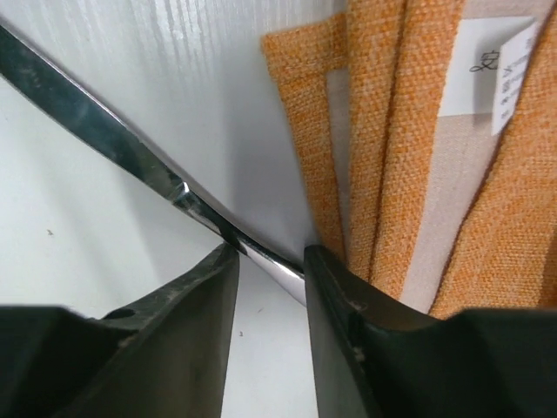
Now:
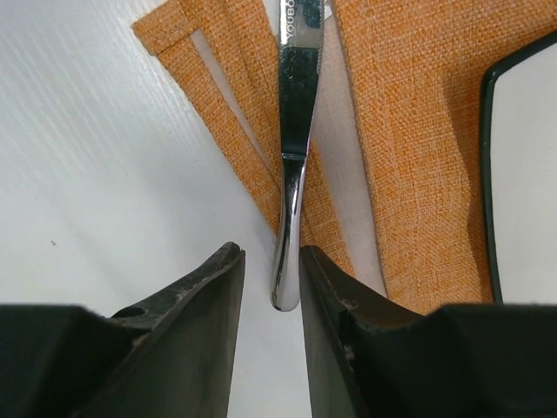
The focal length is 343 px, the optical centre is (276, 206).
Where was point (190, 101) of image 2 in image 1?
[294, 141]
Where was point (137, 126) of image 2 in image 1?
[213, 149]
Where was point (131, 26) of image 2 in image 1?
[261, 40]
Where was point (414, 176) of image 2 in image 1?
[491, 283]
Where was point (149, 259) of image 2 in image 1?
[168, 280]
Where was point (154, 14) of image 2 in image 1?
[296, 35]
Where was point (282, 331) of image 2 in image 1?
[281, 369]
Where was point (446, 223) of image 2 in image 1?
hidden
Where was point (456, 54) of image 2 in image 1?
out of view
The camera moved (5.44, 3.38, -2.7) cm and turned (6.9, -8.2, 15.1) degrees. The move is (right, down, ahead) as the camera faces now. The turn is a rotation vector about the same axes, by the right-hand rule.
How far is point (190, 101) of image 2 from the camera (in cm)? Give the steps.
Match in image 1: (294, 141)
Lens distortion: small
Without the rotation = (294, 141) rotated by (-6.9, 8.2, -15.1) degrees = (330, 173)
Shift in x = 330 - 190 = 140 px
Pixels from centre = 330 - 276 = 54 px
Depth = (focal length · move right - pixels from centre · move ahead) / shift = (343 · 5.44 - 54 · (-2.7)) / 140 = (1865.92 - (-145.8)) / 140 = 2011.72 / 140 = 14.4 cm
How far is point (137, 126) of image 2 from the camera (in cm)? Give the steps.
Match in image 1: (213, 149)
Lens distortion: small
Without the rotation = (213, 149) rotated by (-6.9, 8.2, -15.1) degrees = (256, 203)
Shift in x = 256 - 137 = 119 px
Pixels from centre = 256 - 276 = -20 px
Depth = (focal length · move right - pixels from centre · move ahead) / shift = (343 · 5.44 - (-20) · (-2.7)) / 119 = (1865.92 - 54) / 119 = 1811.92 / 119 = 15.2 cm
